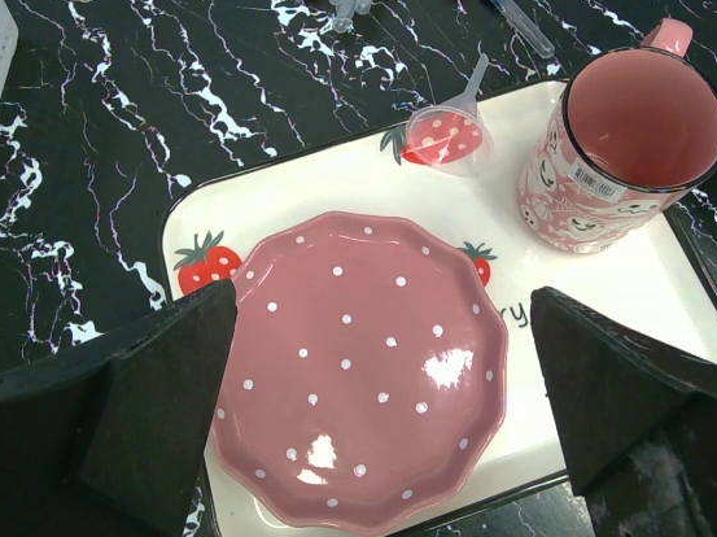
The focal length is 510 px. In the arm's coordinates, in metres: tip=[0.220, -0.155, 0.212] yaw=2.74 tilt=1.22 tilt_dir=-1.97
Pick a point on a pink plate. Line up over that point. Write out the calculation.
Pink plate: pixel (364, 369)
Going straight down, the gripper lands at: (396, 361)
Offset right in the image: about -0.020 m
Offset up in the image: about -0.005 m
Image right, in the arm's axes = (cos(yaw), sin(yaw)) = (cos(2.74), sin(2.74)) = (-0.920, 0.391)
Image up, in the arm's axes = (-sin(yaw), cos(yaw)) = (-0.391, -0.920)
Move = offset right * image right + offset up * image up = -0.020 * (-0.920, 0.391) + (-0.005) * (-0.391, -0.920) = (0.020, -0.003) m
Goal = tip + move = (0.220, -0.155) + (0.020, -0.003) = (0.240, -0.158) m
Length of the move = sqrt(0.020^2 + (-0.003)^2) = 0.02022 m
Lined up already (within 0.02 m)? 0.02022 >= 0.02, so no
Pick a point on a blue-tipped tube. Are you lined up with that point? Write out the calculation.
Blue-tipped tube: pixel (516, 16)
Going straight down, the gripper lands at: (396, 361)
Offset right in the image: about 0.101 m
Offset up in the image: about 0.283 m
Image right, in the arm's axes = (cos(yaw), sin(yaw)) = (cos(2.74), sin(2.74)) = (-0.920, 0.391)
Image up, in the arm's axes = (-sin(yaw), cos(yaw)) = (-0.391, -0.920)
Move = offset right * image right + offset up * image up = 0.101 * (-0.920, 0.391) + 0.283 * (-0.391, -0.920) = (-0.204, -0.221) m
Goal = tip + move = (0.220, -0.155) + (-0.204, -0.221) = (0.016, -0.376) m
Length of the move = sqrt((-0.204)^2 + (-0.221)^2) = 0.301 m
Lined up (within 0.02 m)? 0.301 >= 0.02, so no
